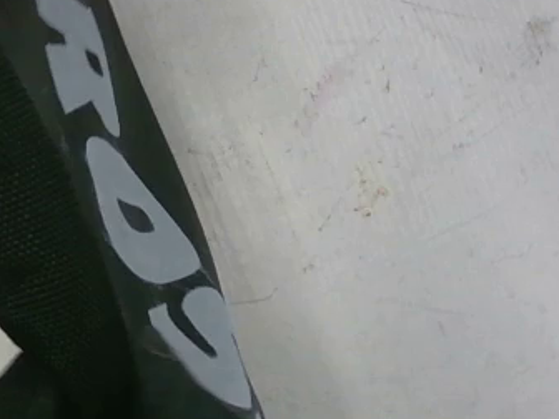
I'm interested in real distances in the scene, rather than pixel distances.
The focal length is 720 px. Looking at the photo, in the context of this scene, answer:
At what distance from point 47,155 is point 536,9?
276 millimetres

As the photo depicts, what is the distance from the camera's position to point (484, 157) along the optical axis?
0.323 metres

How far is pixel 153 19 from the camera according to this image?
0.296 meters

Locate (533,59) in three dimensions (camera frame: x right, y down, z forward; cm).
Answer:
(10.1, -6.1, 33.2)

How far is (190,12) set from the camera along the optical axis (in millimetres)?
300

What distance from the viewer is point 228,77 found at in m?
0.301

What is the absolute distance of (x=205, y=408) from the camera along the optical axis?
0.317 ft

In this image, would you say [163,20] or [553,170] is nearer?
[163,20]

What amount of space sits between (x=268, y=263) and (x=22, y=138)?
0.655ft

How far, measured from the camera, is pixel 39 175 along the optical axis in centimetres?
10.6

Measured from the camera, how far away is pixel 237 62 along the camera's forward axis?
0.303 m

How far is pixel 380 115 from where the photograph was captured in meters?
0.315

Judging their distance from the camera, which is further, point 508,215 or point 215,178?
point 508,215

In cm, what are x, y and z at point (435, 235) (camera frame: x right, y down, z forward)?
(6.1, 1.1, 31.6)

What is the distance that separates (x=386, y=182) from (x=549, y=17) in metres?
0.097

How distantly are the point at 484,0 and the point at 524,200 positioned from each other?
3.31 inches

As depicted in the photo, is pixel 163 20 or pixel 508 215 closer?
pixel 163 20

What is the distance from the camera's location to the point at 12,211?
10.4 cm

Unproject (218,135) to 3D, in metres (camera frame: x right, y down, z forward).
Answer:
(-0.025, -0.030, 0.298)

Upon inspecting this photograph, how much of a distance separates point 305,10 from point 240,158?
0.219 ft

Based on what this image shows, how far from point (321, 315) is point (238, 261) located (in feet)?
0.132
